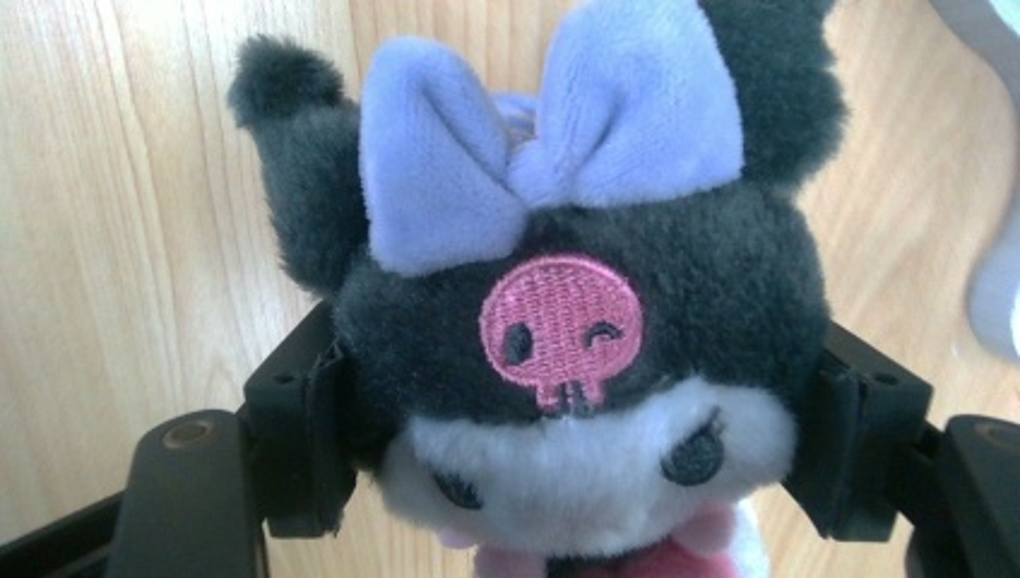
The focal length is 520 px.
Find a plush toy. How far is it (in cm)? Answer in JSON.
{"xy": [549, 244], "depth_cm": 6.3}
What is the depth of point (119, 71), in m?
0.151
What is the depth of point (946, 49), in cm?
14.9
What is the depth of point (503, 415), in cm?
6.8
